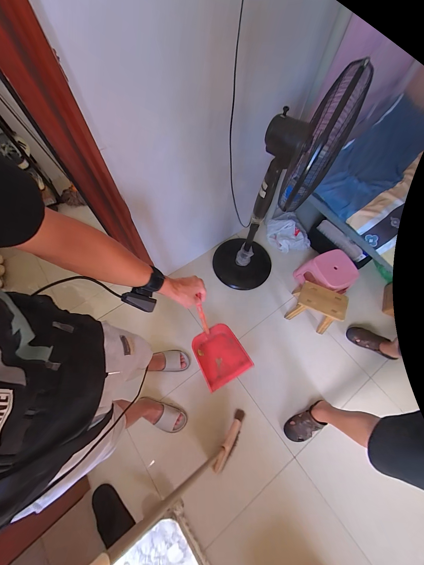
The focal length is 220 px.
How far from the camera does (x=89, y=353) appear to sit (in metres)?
0.384

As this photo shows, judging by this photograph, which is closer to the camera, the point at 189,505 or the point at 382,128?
the point at 189,505

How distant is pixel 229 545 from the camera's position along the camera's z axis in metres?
0.990

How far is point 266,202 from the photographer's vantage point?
3.212 ft

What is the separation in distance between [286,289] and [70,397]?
4.634 ft

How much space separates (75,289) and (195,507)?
3.838 feet

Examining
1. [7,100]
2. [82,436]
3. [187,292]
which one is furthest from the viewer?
[7,100]

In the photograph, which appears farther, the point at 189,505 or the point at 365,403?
the point at 365,403

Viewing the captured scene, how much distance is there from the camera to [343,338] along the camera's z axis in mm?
1437

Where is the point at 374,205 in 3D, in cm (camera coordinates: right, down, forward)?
(80.4, -38.2, 109.4)

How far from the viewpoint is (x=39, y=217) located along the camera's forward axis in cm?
25.8

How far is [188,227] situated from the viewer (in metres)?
1.431

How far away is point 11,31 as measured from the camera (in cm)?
38.4

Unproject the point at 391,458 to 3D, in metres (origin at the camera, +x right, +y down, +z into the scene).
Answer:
(0.526, 0.516, 0.647)

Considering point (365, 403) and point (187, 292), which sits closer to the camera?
point (187, 292)

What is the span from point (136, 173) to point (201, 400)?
129.4 cm

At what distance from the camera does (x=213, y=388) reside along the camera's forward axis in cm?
108.2

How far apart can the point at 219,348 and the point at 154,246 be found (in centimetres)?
76.8

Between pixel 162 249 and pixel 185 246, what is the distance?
0.539 feet

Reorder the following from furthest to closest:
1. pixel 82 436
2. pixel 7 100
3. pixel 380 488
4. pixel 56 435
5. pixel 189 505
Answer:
1. pixel 7 100
2. pixel 380 488
3. pixel 189 505
4. pixel 82 436
5. pixel 56 435

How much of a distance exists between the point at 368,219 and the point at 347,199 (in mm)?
139

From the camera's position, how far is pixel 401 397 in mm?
1197

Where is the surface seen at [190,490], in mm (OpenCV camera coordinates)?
(-100, 965, 1022)
